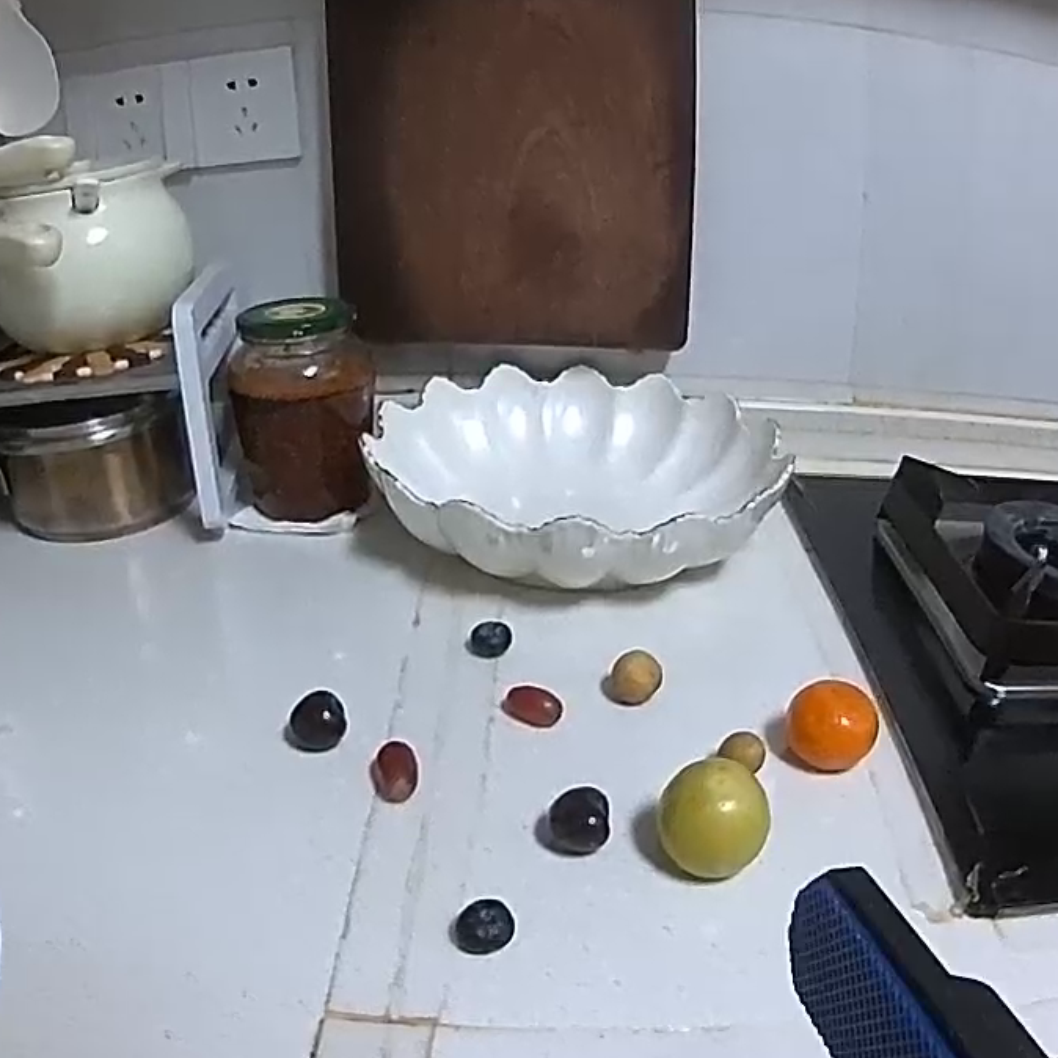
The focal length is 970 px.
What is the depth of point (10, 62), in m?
0.579
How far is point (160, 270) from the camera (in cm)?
63.4
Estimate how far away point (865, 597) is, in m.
0.547
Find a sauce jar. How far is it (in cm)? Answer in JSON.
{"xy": [303, 385], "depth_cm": 62.2}
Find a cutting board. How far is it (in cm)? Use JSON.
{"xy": [512, 74], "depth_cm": 61.2}
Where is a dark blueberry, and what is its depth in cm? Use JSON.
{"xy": [485, 923], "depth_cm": 35.1}
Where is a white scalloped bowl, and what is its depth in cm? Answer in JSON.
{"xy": [573, 477], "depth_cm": 70.4}
